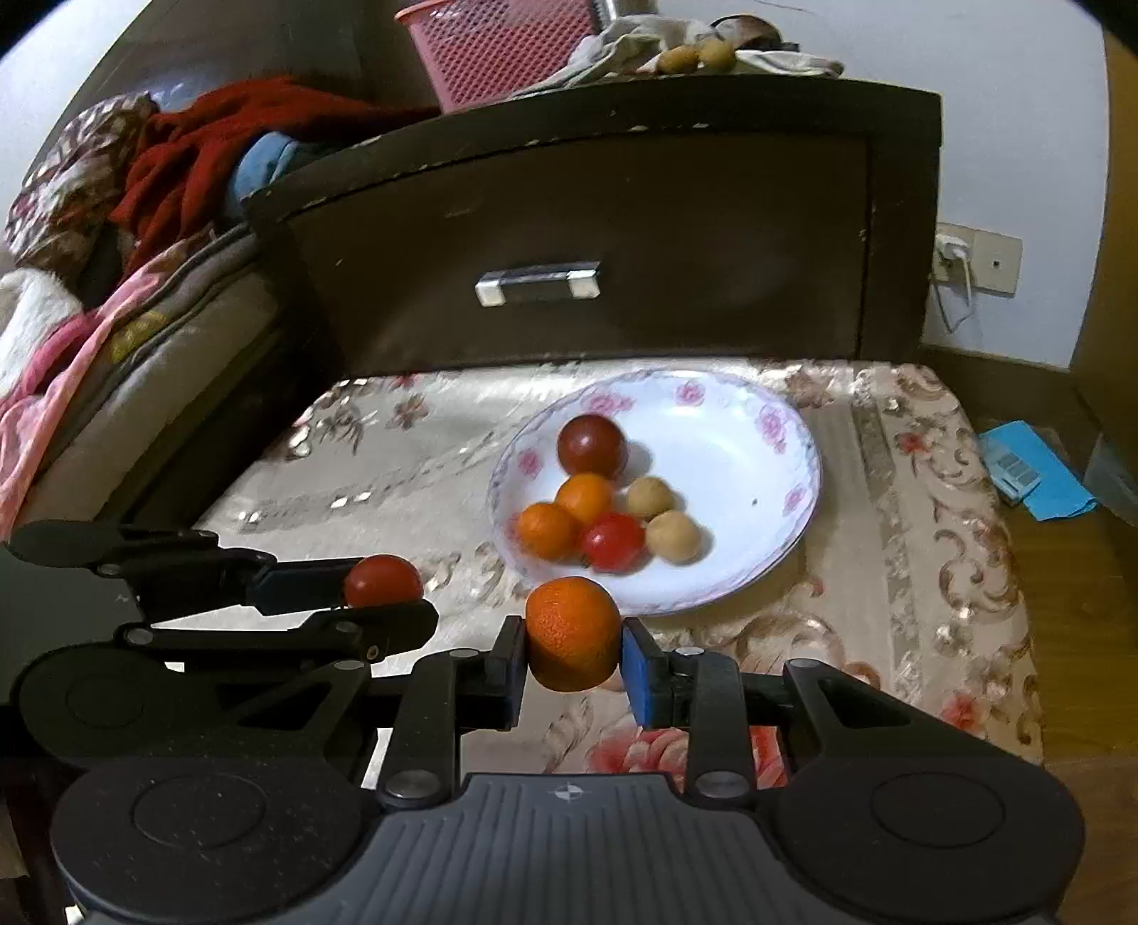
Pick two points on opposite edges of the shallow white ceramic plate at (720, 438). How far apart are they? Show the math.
Physical size ~ 17.1 cm
Edge pixels: (492, 532), (816, 451)
Size in the image = sqrt((816 - 492)**2 + (532 - 451)**2) = 334 px
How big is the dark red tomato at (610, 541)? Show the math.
Physical size ~ 3.0 cm
Edge pixels: (582, 539), (643, 545)
Size in the image = sqrt((643 - 582)**2 + (545 - 539)**2) = 61 px
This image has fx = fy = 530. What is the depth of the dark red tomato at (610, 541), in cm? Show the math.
Distance = focal length * physical size / size in the image = 530 * 3.0 / 61 = 26.1 cm
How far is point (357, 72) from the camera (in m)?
0.438
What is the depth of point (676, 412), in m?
0.321
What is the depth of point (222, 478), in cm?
39.4
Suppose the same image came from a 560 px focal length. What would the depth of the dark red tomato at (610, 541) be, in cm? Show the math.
Distance = focal length * physical size / size in the image = 560 * 3.0 / 61 = 27.5 cm
